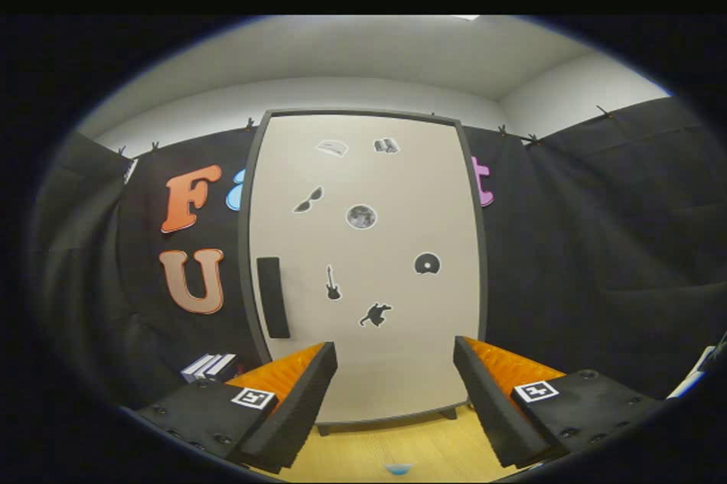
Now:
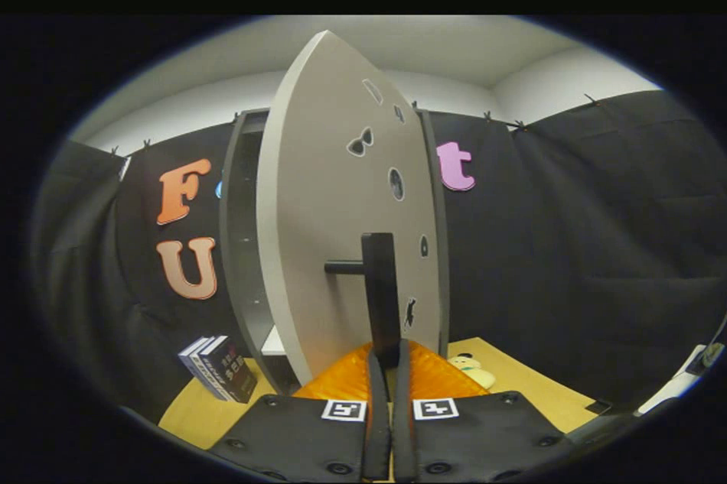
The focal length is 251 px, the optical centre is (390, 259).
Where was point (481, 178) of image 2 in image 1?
[499, 193]
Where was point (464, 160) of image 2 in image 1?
[483, 174]
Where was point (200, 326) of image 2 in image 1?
[205, 343]
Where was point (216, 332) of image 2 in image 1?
[222, 350]
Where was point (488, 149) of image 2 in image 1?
[504, 163]
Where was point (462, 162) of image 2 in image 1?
[481, 177]
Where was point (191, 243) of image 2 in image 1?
[197, 254]
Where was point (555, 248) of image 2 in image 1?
[571, 262]
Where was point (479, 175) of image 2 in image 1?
[497, 190]
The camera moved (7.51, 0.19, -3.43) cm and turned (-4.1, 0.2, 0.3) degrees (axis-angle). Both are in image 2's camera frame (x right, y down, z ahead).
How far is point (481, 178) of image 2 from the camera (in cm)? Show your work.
Match in image 1: (499, 193)
Lens distortion: too large to triangulate
Estimated depth: about 106.6 cm
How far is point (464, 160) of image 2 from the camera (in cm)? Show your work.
Match in image 1: (483, 174)
Lens distortion: too large to triangulate
Estimated depth: about 104.5 cm
